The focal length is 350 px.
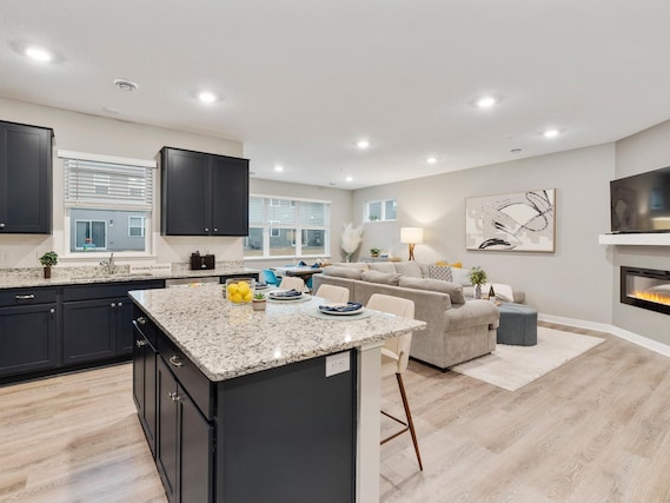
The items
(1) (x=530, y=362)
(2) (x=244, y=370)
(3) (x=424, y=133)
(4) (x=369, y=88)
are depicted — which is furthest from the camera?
(3) (x=424, y=133)

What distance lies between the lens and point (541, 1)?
2.12 meters

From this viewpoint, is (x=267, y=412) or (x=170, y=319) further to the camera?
(x=170, y=319)

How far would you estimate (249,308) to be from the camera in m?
2.13

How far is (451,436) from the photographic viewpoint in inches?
96.3

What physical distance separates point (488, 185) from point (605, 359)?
3.53 meters

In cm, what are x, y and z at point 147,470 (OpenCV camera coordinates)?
(-111, 129, 201)

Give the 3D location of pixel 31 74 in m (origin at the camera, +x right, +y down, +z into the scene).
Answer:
(-2.59, -1.51, 2.86)

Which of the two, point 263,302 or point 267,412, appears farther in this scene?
point 263,302

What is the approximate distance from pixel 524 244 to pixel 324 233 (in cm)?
472

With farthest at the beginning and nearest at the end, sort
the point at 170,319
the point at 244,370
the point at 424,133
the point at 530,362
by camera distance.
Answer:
the point at 424,133 > the point at 530,362 > the point at 170,319 > the point at 244,370

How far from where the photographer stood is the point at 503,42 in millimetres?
2540

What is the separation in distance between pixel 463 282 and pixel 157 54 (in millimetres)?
5458

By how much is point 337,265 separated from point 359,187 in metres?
4.03

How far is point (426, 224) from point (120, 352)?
6148 mm

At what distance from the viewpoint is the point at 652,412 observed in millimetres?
2845

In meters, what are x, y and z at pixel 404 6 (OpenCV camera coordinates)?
(0.42, -1.49, 2.13)

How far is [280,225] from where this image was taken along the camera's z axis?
27.2ft

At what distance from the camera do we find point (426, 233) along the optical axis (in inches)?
302

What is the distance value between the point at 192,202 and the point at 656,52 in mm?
4549

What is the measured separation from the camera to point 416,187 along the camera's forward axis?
7.89 metres

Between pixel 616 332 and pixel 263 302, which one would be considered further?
pixel 616 332

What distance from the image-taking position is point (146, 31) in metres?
2.32
